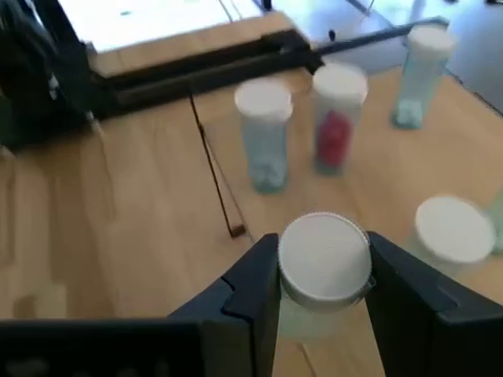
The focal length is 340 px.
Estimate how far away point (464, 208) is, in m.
0.118
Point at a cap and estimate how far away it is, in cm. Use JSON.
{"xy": [324, 249], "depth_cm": 9.3}
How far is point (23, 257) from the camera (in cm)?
33.4
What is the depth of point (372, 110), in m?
0.245
